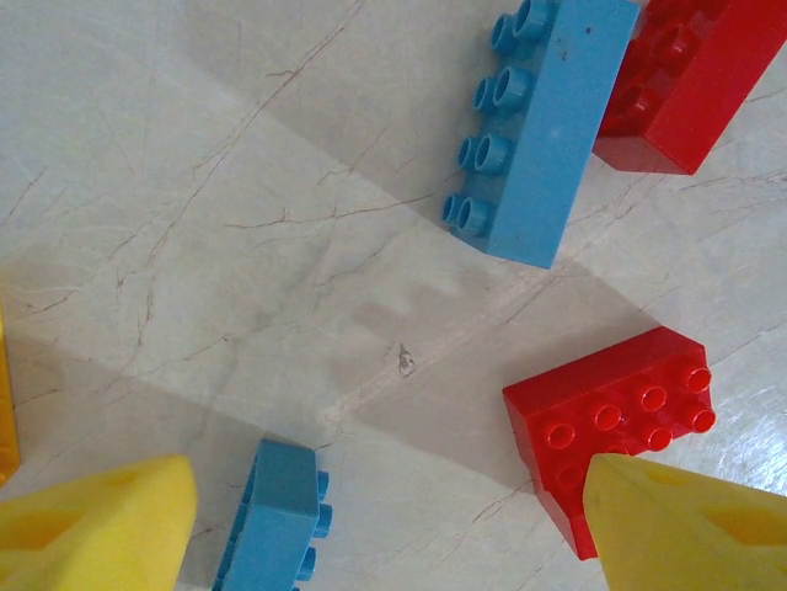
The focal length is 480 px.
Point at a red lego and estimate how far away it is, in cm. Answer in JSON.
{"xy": [635, 394], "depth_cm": 15.1}
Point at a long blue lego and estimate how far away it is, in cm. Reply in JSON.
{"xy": [561, 49], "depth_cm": 10.8}
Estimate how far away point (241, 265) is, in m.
0.14
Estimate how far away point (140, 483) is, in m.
0.08
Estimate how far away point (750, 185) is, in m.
0.16
